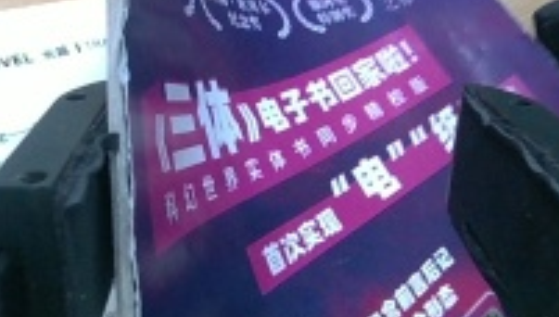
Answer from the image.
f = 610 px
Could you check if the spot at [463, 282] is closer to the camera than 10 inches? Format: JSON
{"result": true}

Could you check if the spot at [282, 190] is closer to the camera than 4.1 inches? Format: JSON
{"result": false}

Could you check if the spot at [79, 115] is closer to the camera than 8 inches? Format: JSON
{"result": true}

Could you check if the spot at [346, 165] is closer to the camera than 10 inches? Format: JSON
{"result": true}

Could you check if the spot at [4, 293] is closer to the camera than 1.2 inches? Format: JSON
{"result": false}

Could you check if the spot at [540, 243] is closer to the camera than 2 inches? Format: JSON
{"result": false}

